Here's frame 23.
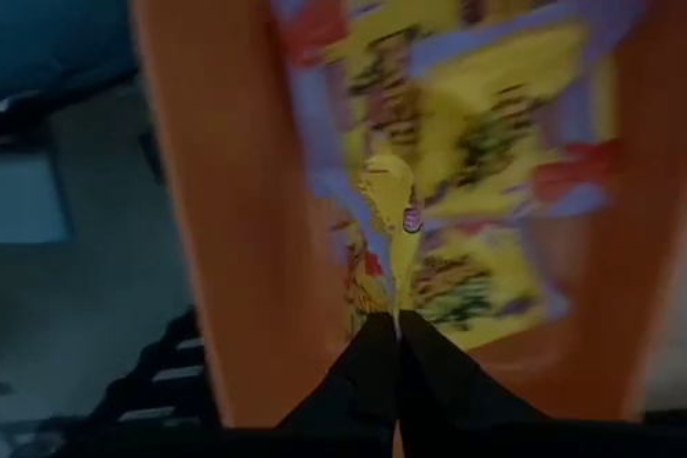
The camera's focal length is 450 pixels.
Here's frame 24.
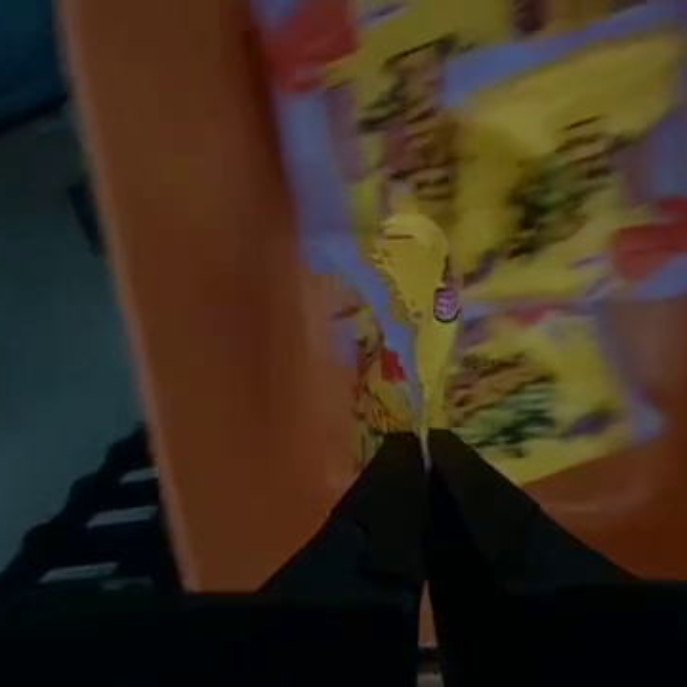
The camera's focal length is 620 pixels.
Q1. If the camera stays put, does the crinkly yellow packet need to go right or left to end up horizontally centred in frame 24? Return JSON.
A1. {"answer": "left"}

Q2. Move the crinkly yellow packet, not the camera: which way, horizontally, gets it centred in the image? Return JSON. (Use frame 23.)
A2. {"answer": "left"}

